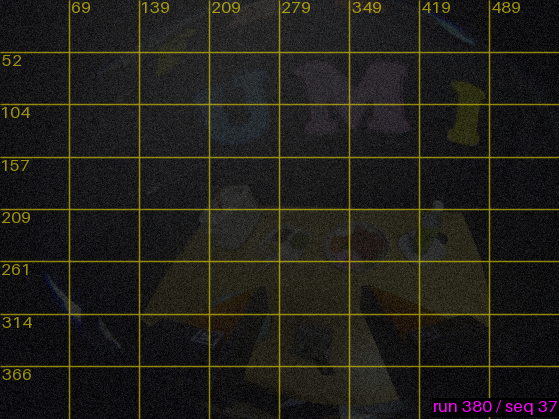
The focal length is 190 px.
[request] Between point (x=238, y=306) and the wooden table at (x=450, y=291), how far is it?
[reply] roughly 53.3 cm
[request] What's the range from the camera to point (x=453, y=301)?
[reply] roughly 27.5 cm
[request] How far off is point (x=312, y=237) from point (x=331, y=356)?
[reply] roughly 44.1 cm
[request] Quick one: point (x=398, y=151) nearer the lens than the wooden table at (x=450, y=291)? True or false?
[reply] false
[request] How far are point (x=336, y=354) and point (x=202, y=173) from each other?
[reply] roughly 96.7 cm
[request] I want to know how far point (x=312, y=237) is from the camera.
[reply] roughly 64.2 cm
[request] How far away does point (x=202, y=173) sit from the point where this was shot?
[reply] roughly 89.0 cm
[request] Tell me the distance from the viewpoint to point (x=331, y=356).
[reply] roughly 29.1 cm
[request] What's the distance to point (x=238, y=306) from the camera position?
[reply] roughly 11.2 cm
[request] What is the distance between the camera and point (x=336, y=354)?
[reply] roughly 29.1 cm
